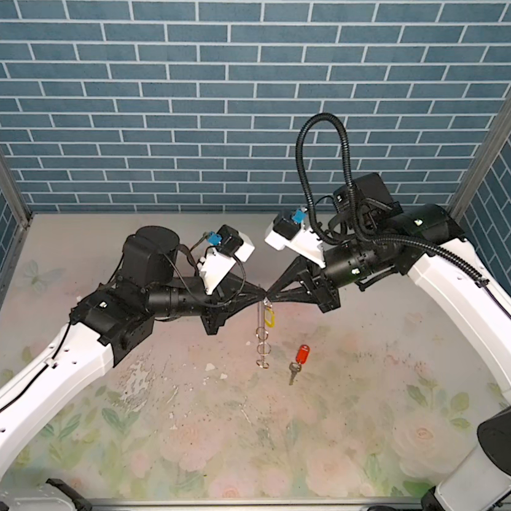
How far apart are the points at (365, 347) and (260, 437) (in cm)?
30.5
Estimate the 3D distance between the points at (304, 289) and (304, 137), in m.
0.217
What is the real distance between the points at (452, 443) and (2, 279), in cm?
108.6
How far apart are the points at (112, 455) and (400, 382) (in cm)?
59.2
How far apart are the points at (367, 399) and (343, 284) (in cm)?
38.9
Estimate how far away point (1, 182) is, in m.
1.153
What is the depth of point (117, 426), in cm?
87.0
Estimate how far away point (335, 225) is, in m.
0.617
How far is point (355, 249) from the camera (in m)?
0.618
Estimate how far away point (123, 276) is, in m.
0.573
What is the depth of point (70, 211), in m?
1.266
